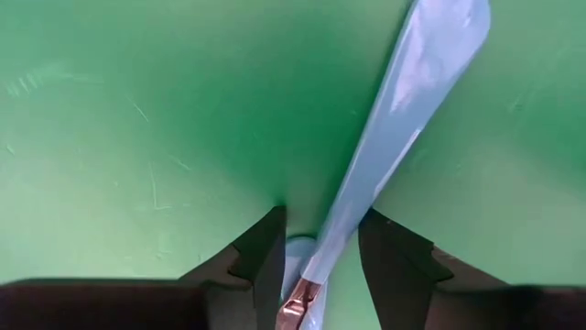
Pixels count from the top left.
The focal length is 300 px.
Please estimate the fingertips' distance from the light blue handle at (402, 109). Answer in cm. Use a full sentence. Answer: The light blue handle at (402, 109) is located 4.7 cm from the end effector's fingertips.
